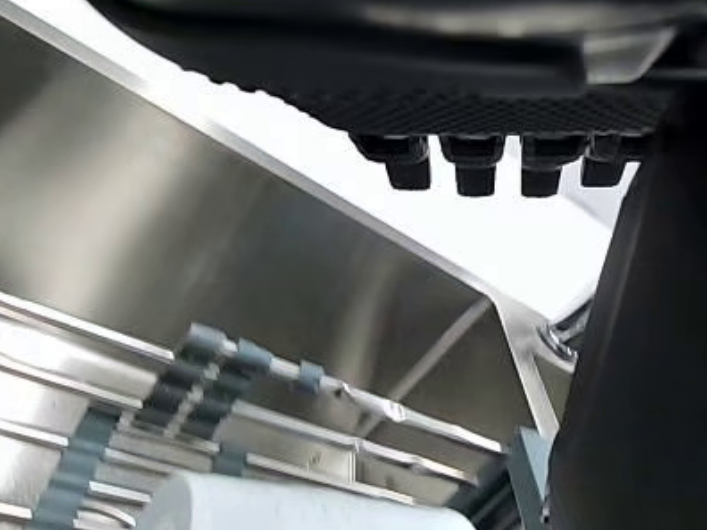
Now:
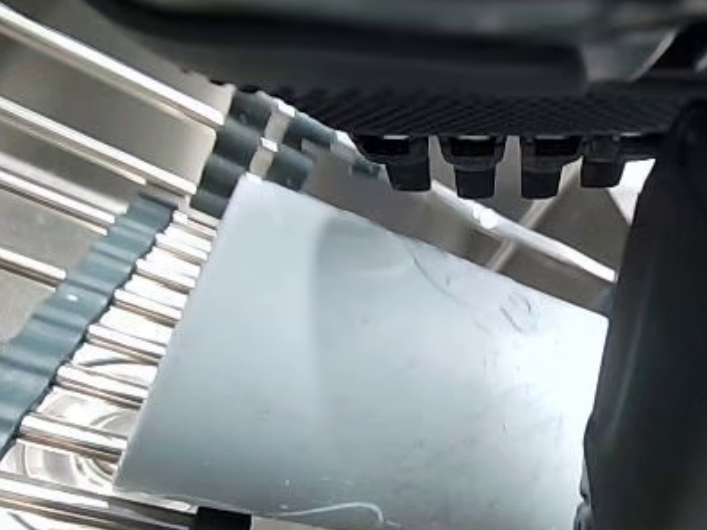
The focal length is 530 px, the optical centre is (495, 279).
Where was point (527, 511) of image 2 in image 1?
out of view
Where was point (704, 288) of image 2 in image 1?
on the gripper
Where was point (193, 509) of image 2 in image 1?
out of view
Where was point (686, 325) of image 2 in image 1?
on the gripper
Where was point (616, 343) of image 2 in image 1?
on the gripper
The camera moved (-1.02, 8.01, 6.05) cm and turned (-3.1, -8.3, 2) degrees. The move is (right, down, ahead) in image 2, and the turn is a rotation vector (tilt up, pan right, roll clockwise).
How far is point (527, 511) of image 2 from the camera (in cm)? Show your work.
Match in image 1: out of view, so can't triangulate
Depth by eye ≈ 12.7 cm
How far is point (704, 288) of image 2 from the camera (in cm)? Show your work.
Match in image 1: it moves with the camera, so can't triangulate
Depth by eye ≈ 5.1 cm
